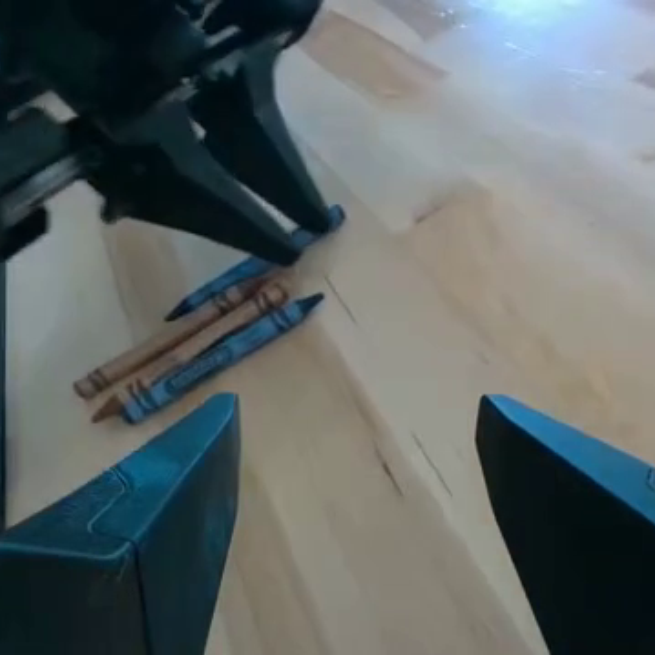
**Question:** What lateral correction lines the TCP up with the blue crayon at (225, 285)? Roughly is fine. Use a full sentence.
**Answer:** Lining my fingers up with the blue crayon at (225, 285) takes a sideways move of 5 cm left.

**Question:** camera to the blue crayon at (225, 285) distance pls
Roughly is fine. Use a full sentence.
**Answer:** Relative to the camera, the blue crayon at (225, 285) sits at a depth of 26 cm.

